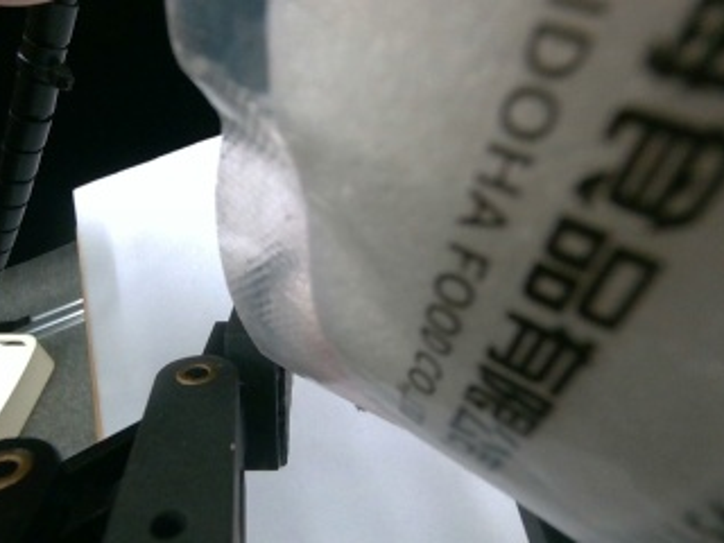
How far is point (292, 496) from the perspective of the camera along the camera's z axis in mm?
194

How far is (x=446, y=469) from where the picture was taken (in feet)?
0.64

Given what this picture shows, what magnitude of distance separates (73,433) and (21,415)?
118 millimetres

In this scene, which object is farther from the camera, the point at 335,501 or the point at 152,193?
the point at 152,193

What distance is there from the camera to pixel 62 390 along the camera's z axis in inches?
40.27

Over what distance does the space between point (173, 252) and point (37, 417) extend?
3.105ft

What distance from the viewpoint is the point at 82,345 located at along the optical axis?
1098 mm

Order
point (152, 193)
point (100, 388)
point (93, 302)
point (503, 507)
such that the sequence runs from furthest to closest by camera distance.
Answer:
point (152, 193) → point (93, 302) → point (100, 388) → point (503, 507)

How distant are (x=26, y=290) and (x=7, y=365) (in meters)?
0.32

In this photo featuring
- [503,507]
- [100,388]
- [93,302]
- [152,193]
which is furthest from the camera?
[152,193]

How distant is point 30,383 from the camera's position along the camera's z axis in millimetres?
982

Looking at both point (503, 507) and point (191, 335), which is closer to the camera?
point (503, 507)

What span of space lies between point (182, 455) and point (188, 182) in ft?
1.03

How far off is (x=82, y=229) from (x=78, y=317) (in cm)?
97.5

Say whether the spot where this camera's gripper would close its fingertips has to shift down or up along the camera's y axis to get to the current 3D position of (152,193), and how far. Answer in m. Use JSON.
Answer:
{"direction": "up", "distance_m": 0.063}

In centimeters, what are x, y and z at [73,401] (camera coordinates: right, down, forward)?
(-62.0, 28.0, 100.2)

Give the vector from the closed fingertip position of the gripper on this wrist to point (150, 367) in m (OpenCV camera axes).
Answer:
(-0.107, 0.043, 0.130)

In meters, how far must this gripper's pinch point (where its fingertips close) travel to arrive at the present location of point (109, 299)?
0.22

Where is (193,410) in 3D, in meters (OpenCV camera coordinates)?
(-0.025, 0.021, 0.071)

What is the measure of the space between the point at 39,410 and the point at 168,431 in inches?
46.13

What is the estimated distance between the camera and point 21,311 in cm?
117.5

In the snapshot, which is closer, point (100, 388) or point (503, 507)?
point (503, 507)

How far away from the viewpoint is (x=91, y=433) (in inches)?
37.55

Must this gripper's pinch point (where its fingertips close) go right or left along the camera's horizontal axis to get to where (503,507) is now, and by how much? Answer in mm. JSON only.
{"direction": "right", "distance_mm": 53}

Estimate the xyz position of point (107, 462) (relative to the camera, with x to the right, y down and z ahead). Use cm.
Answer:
(-3.8, 2.8, 7.0)

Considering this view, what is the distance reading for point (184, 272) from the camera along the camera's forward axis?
0.937ft

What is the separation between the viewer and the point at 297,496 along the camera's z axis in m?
0.19
